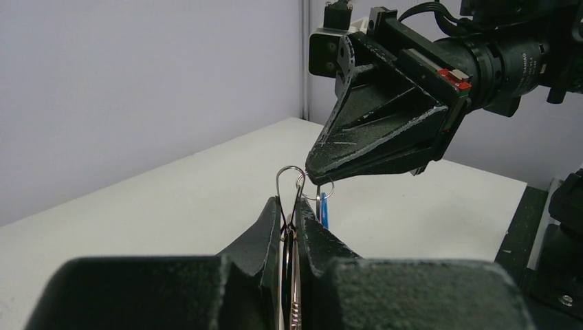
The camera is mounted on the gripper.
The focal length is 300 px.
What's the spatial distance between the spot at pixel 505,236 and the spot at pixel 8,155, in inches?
35.3

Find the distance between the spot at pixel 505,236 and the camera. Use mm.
500

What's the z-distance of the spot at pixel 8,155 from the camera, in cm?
54.2

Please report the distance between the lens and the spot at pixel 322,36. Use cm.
25.6

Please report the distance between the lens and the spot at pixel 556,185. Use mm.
634

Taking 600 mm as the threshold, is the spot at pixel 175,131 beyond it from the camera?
yes

